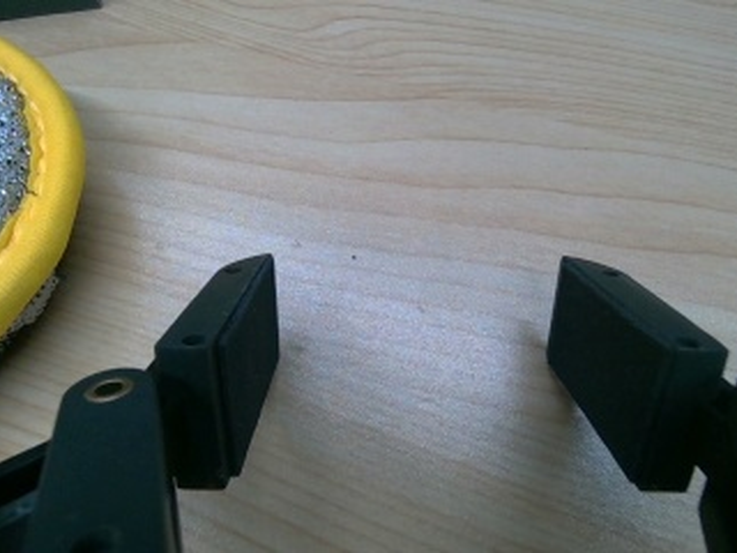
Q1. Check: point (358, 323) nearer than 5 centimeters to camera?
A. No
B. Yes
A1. A. No

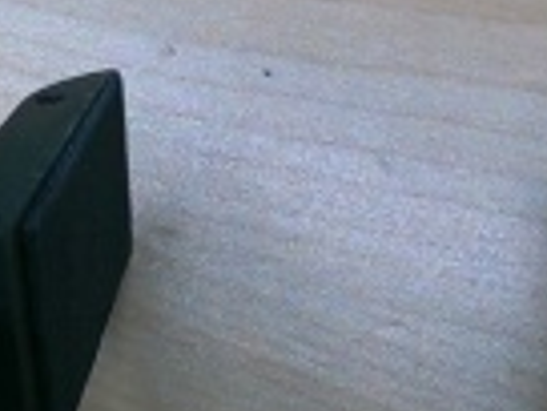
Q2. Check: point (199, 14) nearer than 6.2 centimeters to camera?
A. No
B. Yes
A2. A. No

